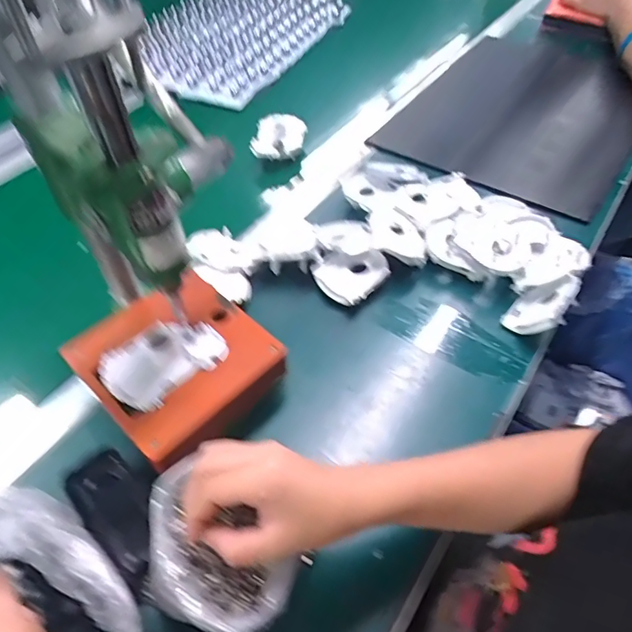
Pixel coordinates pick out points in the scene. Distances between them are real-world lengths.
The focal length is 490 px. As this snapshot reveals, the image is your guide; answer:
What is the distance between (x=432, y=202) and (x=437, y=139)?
40.5 cm

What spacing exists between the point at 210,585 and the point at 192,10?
3.688 ft

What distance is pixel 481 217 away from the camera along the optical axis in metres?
0.589

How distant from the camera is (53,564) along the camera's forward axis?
36.3 cm

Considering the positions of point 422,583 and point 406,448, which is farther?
point 406,448

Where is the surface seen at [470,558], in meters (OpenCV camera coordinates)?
(0.125, 0.196, 0.395)

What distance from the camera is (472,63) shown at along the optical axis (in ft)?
2.436

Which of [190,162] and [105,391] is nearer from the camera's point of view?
[190,162]

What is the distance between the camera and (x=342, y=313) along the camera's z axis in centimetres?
55.9

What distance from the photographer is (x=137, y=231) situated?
13.04 inches

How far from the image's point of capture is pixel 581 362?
2.928ft

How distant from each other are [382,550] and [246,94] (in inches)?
30.24

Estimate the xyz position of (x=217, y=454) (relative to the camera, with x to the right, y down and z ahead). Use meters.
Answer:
(-0.066, 0.092, 0.325)

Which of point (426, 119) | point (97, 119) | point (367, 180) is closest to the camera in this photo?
point (97, 119)

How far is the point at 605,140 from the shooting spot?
33.64 inches

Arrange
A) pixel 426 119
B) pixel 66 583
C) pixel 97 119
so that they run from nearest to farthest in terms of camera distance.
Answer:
pixel 97 119 → pixel 66 583 → pixel 426 119

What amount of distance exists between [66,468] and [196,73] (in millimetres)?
749

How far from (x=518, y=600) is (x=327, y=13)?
1114 millimetres

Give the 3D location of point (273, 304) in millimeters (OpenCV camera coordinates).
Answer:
(-49, -13, 560)

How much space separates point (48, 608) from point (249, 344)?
26.1 centimetres

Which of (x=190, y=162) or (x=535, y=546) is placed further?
(x=190, y=162)

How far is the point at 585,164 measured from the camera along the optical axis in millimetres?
905

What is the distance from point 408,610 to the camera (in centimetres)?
38.1
